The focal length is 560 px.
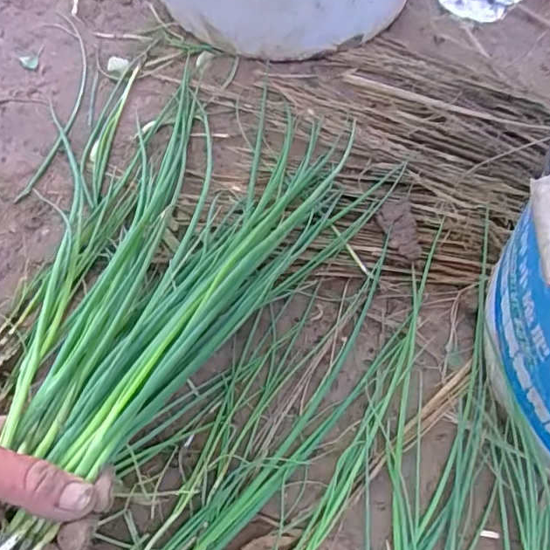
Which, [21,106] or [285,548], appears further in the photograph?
[21,106]

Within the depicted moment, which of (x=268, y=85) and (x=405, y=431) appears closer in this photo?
(x=405, y=431)

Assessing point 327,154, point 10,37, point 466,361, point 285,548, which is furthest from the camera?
point 10,37

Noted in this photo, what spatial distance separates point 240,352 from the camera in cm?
39.2

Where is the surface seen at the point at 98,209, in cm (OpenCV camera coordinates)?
(-14.0, -5.2, 44.2)

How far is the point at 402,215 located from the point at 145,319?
21.2cm

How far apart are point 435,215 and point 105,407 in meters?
0.276

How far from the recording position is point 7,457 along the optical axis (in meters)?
0.255

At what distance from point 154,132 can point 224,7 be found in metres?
0.121

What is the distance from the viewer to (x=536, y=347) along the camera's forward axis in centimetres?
27.9

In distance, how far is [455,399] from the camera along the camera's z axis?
0.374 m

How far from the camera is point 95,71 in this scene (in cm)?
51.5

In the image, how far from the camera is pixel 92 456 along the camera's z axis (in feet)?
0.903

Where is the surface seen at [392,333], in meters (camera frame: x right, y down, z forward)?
(0.084, 0.042, 0.397)

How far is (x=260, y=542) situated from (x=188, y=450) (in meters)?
0.073

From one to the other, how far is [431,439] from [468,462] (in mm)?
26

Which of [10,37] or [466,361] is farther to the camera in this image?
[10,37]

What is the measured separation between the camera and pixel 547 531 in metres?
0.322

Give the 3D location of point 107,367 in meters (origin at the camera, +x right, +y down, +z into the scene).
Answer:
(-0.091, 0.050, 0.305)

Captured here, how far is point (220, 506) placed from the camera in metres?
0.340

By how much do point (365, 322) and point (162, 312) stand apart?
15.2 cm

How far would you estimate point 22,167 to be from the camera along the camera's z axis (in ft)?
1.538

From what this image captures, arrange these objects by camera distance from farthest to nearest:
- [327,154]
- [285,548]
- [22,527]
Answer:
[327,154], [285,548], [22,527]
